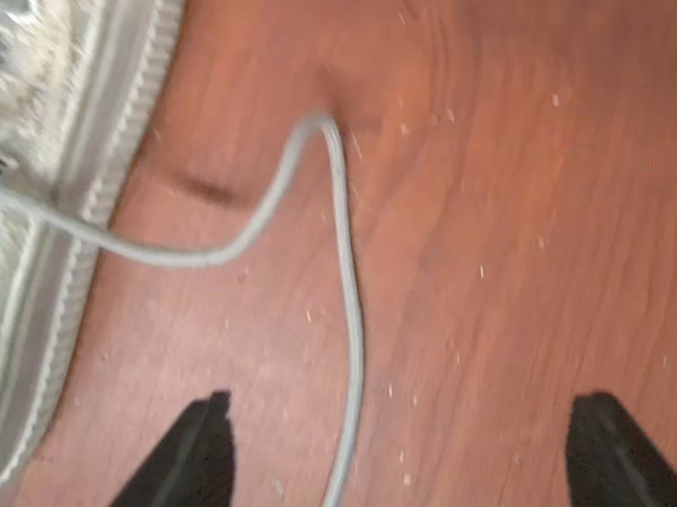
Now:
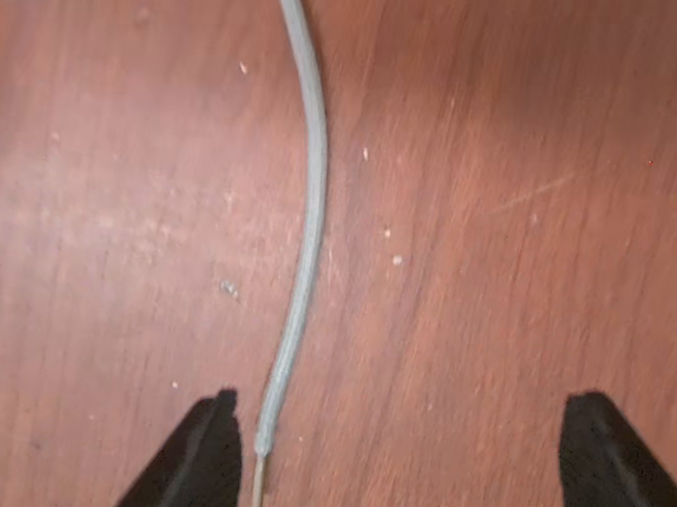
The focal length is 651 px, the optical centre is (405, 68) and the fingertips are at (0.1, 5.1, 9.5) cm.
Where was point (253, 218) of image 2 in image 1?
[302, 432]
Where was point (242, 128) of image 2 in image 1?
[303, 361]
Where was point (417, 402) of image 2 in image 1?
out of view
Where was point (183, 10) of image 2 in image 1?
[272, 270]
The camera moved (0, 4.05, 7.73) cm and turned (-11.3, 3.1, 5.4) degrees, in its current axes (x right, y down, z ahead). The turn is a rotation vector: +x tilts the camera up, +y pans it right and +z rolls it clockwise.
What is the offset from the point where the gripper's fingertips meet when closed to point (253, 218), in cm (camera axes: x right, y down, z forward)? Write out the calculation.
Same point in image 1: (302, 432)
Lens distortion: small, but non-square pixels can throw off triangulation
Estimated depth ≈ 17.7 cm
Right of the camera ≈ -4.1 cm
Down from the camera ≈ 3.8 cm
Offset = (right, down, depth) - fingertips = (-4.1, 3.8, 17.7) - (0.1, 5.1, 9.5) = (-4.2, -1.3, 8.2) cm
Between the fingers? no
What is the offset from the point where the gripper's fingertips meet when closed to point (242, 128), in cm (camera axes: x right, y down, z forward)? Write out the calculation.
Same point in image 1: (303, 361)
Lens distortion: small, but non-square pixels can throw off triangulation
Estimated depth ≈ 17.3 cm
Right of the camera = (x - centre x) * depth / focal length = (242 - 405) * 17.3 / 651 = -4.3 cm
Down from the camera = (y - centre y) * depth / focal length = (128 - 68) * 17.3 / 651 = 1.6 cm
Offset = (right, down, depth) - fingertips = (-4.3, 1.6, 17.3) - (0.1, 5.1, 9.5) = (-4.4, -3.5, 7.8) cm
Between the fingers? no
